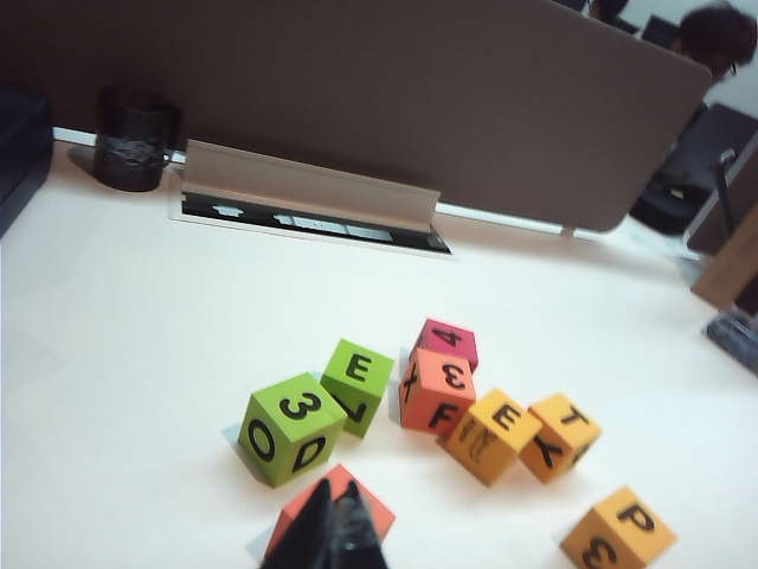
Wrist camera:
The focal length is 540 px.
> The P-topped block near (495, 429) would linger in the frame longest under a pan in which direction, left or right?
right
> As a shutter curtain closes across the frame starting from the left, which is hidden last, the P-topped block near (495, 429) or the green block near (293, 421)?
the P-topped block
